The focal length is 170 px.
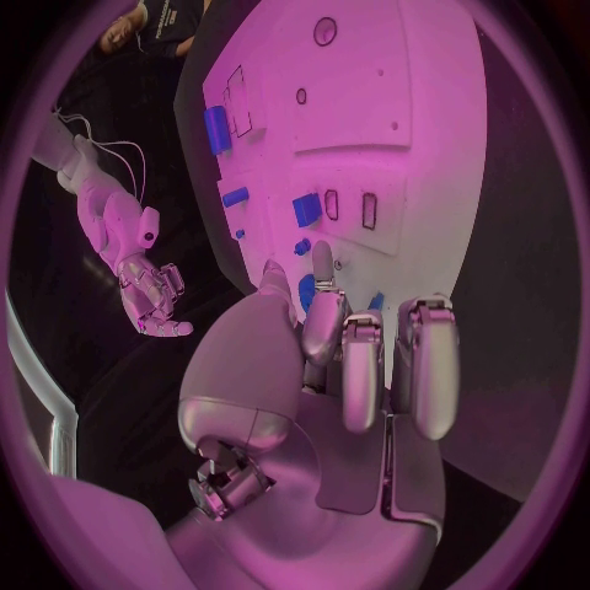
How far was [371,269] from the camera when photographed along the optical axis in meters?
0.153

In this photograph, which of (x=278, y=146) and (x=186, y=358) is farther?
(x=186, y=358)

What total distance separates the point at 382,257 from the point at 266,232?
0.165m

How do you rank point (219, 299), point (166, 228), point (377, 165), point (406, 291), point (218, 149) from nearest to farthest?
point (377, 165) < point (406, 291) < point (218, 149) < point (166, 228) < point (219, 299)

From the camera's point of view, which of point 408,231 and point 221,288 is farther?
point 221,288

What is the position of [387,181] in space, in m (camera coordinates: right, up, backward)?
(0.066, 0.068, -0.103)

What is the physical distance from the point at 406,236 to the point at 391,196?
29 mm

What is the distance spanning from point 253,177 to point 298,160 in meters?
0.083

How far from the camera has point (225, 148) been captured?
193 millimetres

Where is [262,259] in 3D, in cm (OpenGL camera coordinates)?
(-6.3, 5.1, -28.9)

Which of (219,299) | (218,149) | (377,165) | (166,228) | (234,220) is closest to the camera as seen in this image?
(377,165)

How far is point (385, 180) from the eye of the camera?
104 mm

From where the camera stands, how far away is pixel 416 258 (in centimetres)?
11.7

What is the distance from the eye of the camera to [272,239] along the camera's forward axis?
243mm

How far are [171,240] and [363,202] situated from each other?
0.930 metres

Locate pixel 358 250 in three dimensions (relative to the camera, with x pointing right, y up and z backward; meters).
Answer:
(0.058, 0.036, -0.154)

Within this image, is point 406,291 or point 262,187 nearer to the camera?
point 406,291

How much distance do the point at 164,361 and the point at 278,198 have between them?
3.012ft

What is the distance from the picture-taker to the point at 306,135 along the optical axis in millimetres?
125

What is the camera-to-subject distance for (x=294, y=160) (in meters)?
0.149

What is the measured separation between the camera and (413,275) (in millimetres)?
125

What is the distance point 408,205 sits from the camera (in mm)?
102

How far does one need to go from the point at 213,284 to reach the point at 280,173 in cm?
91.9
